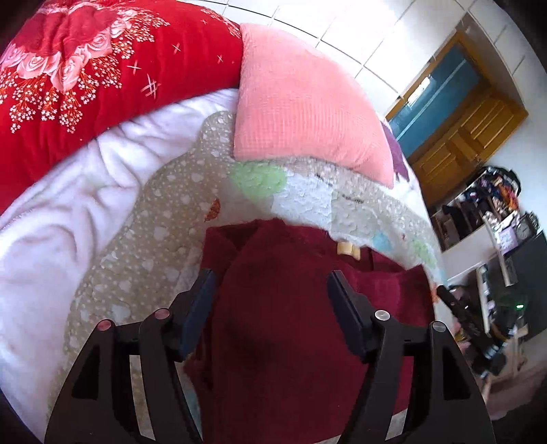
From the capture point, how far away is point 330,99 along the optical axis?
1.010ft

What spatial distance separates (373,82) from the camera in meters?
1.375

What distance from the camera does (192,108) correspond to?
34.8 cm

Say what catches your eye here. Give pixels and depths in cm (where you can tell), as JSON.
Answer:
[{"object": "dark red garment", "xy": [287, 307], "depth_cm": 18.0}, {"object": "tan label", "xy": [346, 248], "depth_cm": 29.8}, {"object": "pink pillow", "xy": [307, 109], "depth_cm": 29.4}, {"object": "heart-patterned quilt", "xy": [164, 218], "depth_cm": 21.5}, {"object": "red floral blanket", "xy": [84, 78]}, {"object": "white fleece blanket", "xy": [69, 218]}]

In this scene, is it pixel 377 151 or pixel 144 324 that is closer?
pixel 144 324

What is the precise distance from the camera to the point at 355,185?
0.419m

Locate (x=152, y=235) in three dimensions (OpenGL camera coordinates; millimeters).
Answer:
(-123, -13, -198)

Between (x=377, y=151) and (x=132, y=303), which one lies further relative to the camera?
(x=377, y=151)

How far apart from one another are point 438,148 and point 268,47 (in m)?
2.900

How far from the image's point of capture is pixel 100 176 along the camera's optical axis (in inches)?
7.83

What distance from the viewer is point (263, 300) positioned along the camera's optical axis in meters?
0.176

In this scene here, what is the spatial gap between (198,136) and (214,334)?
27.8 centimetres

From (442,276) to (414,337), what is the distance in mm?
539

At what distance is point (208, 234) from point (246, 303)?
0.245 feet

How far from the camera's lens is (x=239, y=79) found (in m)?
0.413

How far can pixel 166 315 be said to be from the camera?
2.80 inches

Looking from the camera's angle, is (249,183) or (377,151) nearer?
(249,183)

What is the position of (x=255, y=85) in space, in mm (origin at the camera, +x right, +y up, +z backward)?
(-24, 228, -296)
